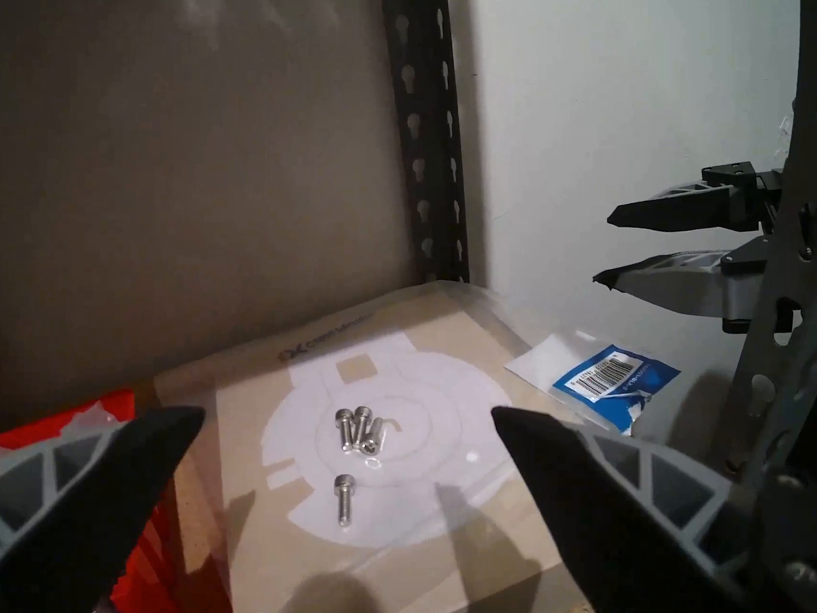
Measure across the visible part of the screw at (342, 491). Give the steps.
Real size ≈ 2.2 cm
Edge pixels: (339, 524), (345, 474)
Size in the image = sqrt((345 - 339)^2 + (524 - 474)^2) = 50 px
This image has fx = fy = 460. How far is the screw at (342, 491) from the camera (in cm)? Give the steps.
Distance = focal length * real size / size in the image = 460 * 2.2 / 50 = 20.2 cm
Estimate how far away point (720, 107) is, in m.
0.49
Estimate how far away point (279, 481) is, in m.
0.22
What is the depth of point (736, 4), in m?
0.44
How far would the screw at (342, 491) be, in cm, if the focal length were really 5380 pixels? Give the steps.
Distance = focal length * real size / size in the image = 5380 * 2.2 / 50 = 236.7 cm
